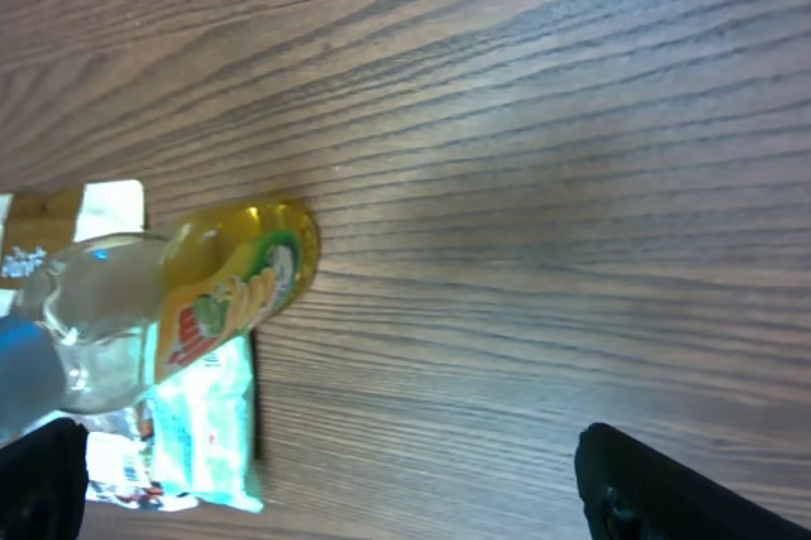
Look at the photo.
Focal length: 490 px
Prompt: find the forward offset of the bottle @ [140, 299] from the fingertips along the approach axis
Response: 0.063 m

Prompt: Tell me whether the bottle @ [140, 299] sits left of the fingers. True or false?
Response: True

